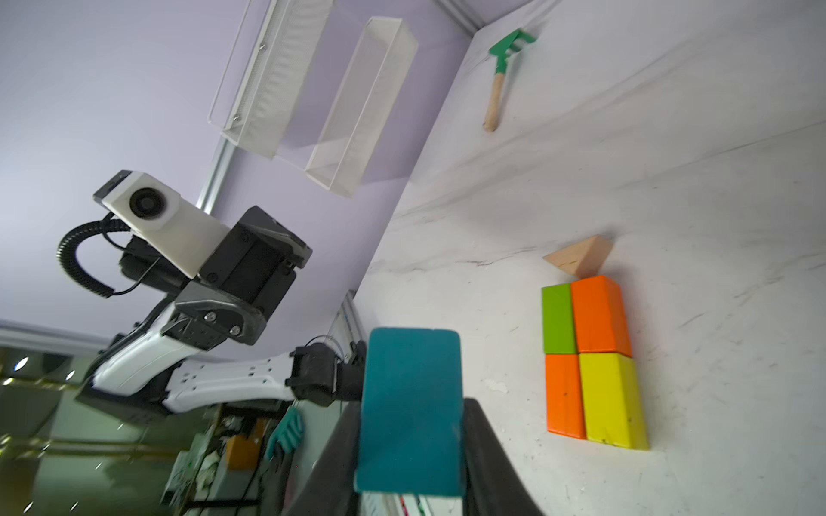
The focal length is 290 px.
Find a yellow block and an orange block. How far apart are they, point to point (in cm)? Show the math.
Yellow block: pixel (615, 422), depth ≈ 21.0 cm
Orange block: pixel (563, 388), depth ≈ 24.6 cm
Difference in the image plane ≈ 1.9 cm
Depth difference = 24.6 - 21.0 = 3.6 cm
Total distance = √(difference in the image plane² + depth difference²) = √(1.9² + 3.6²) = 4.1 cm
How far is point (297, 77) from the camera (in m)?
0.53
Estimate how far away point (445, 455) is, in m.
0.08
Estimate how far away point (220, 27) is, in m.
0.56
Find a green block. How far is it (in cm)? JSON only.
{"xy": [557, 308], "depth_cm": 27.3}
